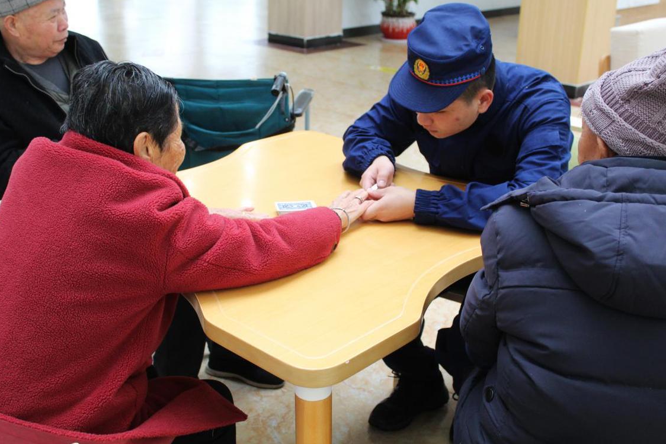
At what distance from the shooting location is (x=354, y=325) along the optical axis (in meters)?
1.36

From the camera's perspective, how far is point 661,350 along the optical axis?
1.09 m

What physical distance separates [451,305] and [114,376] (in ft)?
5.79

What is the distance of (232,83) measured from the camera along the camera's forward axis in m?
2.95

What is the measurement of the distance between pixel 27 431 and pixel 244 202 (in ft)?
2.74

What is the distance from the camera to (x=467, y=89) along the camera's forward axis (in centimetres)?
181

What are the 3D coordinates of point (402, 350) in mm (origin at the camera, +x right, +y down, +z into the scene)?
(212, 394, 2142)

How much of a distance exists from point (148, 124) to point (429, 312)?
1731mm

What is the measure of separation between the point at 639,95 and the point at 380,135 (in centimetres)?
107

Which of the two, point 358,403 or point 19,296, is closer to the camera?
point 19,296

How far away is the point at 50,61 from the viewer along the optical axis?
8.06ft

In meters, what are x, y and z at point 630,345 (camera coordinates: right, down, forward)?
(0.47, 0.19, 1.10)

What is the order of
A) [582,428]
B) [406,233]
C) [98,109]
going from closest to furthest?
[582,428] → [98,109] → [406,233]

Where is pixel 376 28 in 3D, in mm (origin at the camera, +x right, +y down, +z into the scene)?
(538, -2389, 8577)

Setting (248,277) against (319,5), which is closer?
(248,277)

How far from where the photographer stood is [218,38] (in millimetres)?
7929

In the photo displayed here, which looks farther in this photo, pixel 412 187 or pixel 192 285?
pixel 412 187

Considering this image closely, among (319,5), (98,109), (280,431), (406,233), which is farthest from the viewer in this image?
(319,5)

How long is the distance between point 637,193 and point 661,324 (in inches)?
8.2

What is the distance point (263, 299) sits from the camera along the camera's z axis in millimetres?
1452

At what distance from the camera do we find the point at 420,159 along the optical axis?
4.53 meters

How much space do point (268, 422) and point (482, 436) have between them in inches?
43.1

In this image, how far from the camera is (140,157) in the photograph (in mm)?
1397
